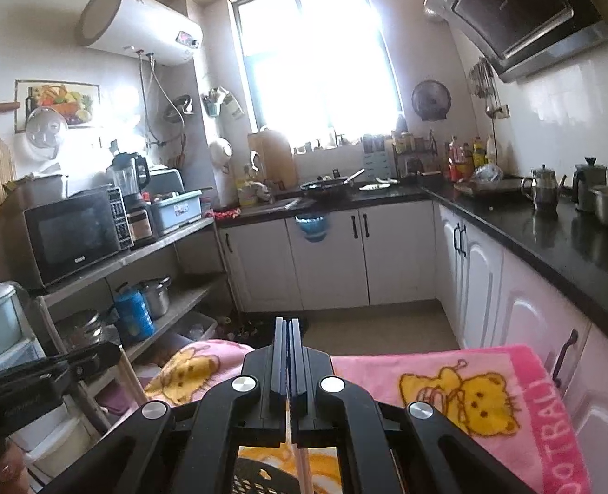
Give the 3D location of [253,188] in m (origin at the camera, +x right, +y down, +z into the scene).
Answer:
(-0.354, -0.410, 1.956)

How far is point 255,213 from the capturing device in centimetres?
165.6

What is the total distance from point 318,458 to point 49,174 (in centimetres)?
106.6

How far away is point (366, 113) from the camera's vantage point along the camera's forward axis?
1909mm

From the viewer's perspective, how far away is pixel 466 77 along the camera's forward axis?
1.531 metres

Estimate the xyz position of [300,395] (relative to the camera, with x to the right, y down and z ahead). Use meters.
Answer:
(0.000, 0.044, 0.077)

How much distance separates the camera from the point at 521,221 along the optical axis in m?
0.619

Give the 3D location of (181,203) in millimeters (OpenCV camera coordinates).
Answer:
(-664, -244, 1444)

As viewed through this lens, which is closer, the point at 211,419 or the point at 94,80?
the point at 211,419

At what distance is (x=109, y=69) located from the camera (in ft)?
3.920

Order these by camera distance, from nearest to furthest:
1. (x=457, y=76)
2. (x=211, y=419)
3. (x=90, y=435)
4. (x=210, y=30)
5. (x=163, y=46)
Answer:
(x=211, y=419) < (x=90, y=435) < (x=163, y=46) < (x=457, y=76) < (x=210, y=30)

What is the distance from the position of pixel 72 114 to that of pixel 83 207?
71.5 centimetres

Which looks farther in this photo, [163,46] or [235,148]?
[235,148]

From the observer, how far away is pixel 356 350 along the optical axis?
1374mm

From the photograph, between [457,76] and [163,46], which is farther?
[457,76]

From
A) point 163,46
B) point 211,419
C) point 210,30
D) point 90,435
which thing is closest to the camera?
point 211,419

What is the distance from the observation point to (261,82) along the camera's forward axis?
2.016m

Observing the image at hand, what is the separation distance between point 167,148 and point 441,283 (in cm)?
196.0

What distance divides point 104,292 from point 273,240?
3.252 ft

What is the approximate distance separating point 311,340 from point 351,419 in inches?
61.29

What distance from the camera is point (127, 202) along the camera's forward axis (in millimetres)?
1056

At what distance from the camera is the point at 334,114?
1966 mm

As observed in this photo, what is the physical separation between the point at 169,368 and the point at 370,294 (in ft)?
4.210
